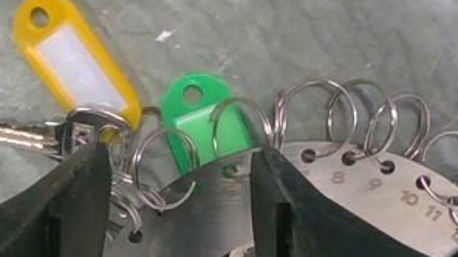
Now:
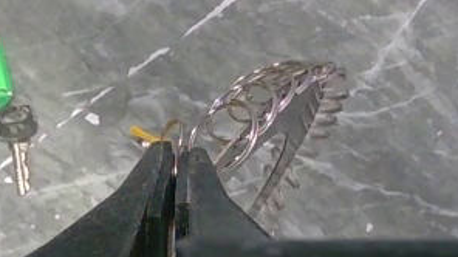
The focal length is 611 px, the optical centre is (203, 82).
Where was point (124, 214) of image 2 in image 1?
on the gripper
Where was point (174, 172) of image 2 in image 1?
on the gripper
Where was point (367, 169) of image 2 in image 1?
out of view
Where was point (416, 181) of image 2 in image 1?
out of view
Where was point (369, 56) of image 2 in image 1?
out of view
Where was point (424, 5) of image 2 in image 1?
out of view
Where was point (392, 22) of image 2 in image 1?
out of view
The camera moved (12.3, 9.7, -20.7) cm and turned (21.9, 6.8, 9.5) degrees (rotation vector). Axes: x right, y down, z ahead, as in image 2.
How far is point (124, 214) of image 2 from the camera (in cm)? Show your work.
Same point in image 1: it moves with the camera, so can't triangulate
Depth ≈ 9.7 cm
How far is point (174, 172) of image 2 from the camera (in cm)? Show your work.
Same point in image 1: it moves with the camera, so can't triangulate
Depth ≈ 12.3 cm
